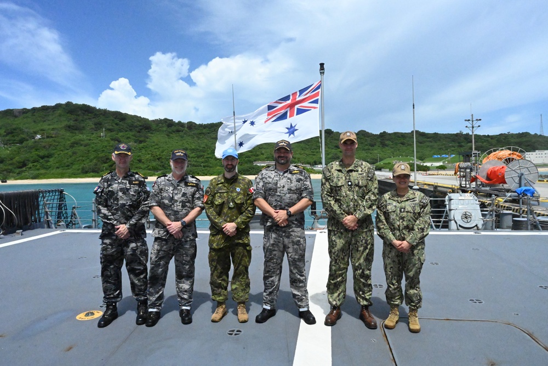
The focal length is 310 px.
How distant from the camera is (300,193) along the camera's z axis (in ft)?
9.08

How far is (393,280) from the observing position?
260 cm

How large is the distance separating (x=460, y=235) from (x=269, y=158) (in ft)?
185

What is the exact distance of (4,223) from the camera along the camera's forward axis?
20.0ft

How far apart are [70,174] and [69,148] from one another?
1593 cm

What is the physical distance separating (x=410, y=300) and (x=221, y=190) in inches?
72.8

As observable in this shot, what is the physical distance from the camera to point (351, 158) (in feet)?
8.85

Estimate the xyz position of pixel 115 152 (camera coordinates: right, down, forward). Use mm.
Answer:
(-1382, -267, 2693)

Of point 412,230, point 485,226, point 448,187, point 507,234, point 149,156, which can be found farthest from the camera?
point 149,156

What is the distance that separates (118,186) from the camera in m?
2.73

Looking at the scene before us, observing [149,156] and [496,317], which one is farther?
[149,156]

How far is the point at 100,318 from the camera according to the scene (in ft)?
9.09

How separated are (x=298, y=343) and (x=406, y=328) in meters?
0.92

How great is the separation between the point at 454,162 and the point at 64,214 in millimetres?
61120

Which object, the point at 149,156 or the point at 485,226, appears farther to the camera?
the point at 149,156

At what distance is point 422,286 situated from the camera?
135 inches

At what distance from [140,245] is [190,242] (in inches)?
18.0

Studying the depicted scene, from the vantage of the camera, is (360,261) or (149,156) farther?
(149,156)

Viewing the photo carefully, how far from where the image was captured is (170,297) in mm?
3285

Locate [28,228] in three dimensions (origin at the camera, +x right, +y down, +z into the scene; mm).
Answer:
(-5309, 985, 6691)

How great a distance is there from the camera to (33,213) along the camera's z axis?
22.3ft

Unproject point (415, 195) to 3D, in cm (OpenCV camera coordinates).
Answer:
(118, 10, 258)

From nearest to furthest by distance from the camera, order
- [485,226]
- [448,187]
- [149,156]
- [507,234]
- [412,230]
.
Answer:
1. [412,230]
2. [507,234]
3. [485,226]
4. [448,187]
5. [149,156]
